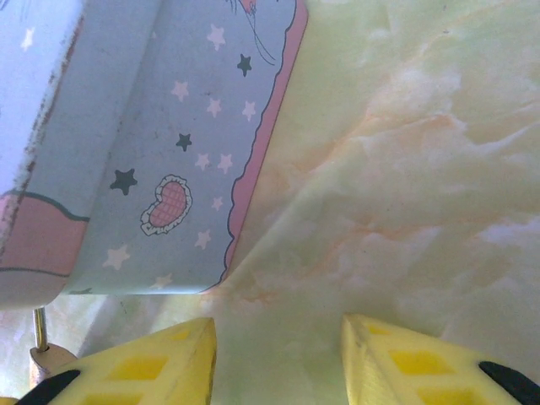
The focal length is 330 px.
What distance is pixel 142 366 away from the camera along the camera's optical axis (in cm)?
7.2

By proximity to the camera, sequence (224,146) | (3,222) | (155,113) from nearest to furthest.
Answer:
(3,222) < (155,113) < (224,146)

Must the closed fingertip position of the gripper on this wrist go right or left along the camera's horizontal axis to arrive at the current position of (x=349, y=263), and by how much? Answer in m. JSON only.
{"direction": "right", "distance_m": 0.022}

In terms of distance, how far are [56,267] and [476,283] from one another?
9.9 centimetres

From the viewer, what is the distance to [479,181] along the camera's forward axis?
8.8cm

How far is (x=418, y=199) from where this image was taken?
0.312ft

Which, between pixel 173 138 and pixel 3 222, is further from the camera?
pixel 173 138

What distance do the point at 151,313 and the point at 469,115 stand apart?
0.137 meters

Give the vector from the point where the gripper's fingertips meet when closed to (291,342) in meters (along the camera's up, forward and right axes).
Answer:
(-0.009, 0.012, 0.004)

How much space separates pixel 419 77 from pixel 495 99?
0.074ft

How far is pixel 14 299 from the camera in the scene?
2.53 inches

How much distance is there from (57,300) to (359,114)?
0.589 ft

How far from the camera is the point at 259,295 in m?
0.115

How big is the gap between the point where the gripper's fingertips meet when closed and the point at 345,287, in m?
0.024

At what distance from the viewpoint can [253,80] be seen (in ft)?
0.359

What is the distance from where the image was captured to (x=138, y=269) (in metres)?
0.089

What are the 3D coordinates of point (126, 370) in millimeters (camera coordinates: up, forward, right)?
(-36, 70, -32)

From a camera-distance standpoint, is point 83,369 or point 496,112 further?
point 496,112

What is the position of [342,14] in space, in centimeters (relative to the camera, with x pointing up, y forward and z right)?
(7.0, 12.2, 2.6)

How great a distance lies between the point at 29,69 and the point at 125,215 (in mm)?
36

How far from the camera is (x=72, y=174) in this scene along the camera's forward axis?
6.6cm

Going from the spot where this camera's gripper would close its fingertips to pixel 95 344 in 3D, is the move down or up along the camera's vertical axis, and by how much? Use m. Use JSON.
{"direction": "down", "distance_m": 0.030}

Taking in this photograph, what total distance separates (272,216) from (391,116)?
0.052m

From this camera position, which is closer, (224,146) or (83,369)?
(83,369)

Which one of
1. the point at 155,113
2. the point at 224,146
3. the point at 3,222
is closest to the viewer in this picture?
the point at 3,222

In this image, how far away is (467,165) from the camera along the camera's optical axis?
9.1 centimetres

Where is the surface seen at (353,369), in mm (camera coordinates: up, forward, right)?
(-41, 80, 20)
